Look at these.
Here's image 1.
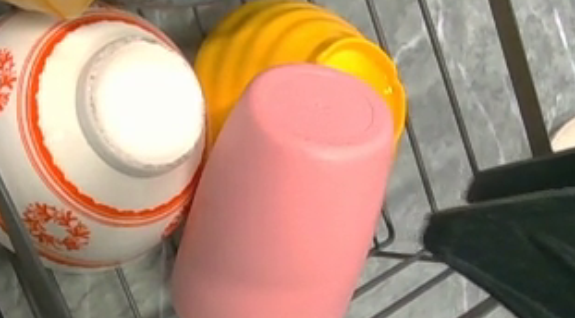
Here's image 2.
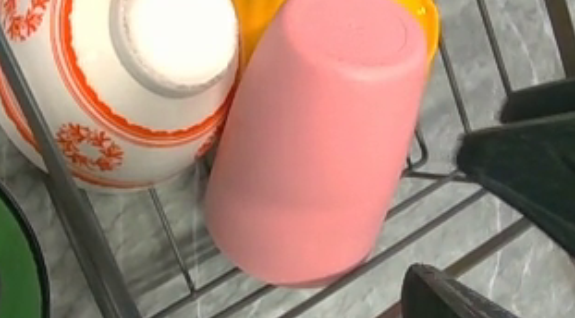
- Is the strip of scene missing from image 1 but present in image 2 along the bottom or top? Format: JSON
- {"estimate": "bottom"}
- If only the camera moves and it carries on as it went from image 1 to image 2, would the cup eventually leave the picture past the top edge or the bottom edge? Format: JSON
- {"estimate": "the top edge"}
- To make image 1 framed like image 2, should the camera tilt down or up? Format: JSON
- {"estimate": "down"}
